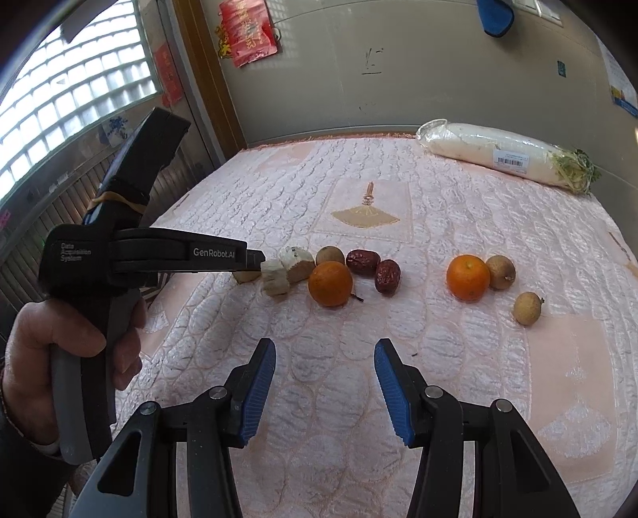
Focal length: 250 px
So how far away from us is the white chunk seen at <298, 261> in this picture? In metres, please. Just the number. 0.192
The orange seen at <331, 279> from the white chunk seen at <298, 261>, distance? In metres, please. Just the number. 0.038
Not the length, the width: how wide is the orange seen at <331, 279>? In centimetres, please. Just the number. 3.2
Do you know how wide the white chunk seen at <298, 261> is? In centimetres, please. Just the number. 2.4
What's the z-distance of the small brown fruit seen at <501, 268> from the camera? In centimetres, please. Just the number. 14.7
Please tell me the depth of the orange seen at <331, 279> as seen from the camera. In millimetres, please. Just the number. 168
